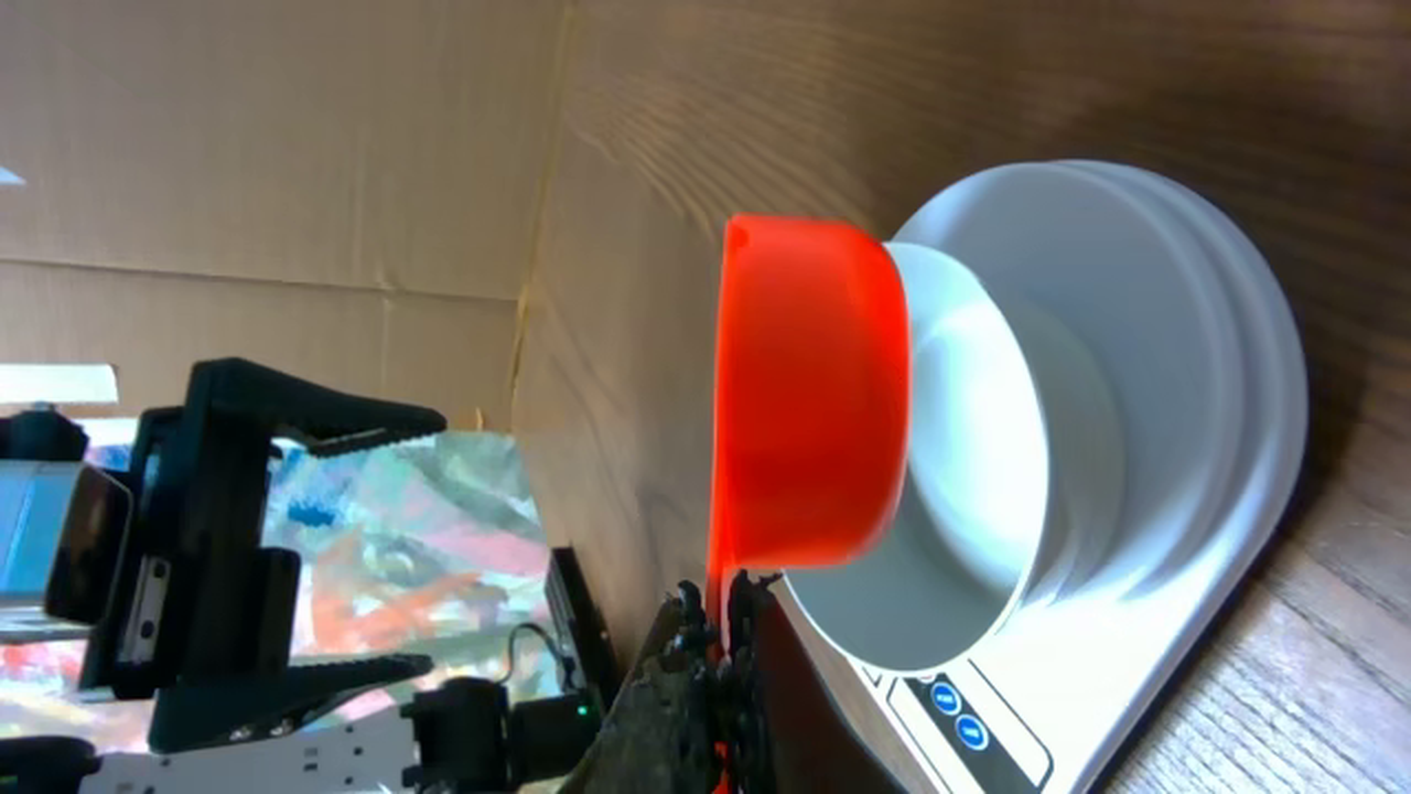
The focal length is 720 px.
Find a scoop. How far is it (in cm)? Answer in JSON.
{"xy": [810, 327], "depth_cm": 10.7}
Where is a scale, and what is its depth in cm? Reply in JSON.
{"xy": [1017, 720], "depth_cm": 22.8}
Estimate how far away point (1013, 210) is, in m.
0.216
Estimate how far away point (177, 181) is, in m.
0.769
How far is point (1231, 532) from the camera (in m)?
0.174
